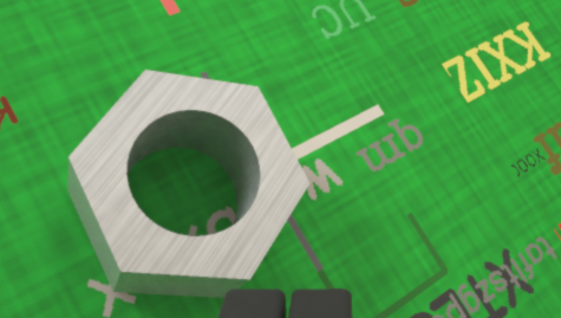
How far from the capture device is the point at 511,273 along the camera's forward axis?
16.2cm

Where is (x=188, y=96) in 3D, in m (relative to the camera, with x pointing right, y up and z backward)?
(-0.018, 0.012, -0.132)

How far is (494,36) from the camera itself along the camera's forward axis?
187 millimetres

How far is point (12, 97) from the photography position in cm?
14.4

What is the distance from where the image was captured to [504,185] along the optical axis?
170 mm

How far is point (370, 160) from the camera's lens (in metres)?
0.162

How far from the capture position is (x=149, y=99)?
0.130 metres

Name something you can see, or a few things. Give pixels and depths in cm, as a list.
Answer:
- nut (210, 131): 14.0 cm

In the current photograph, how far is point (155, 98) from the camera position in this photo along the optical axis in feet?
0.427

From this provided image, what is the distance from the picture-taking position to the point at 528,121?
0.589ft
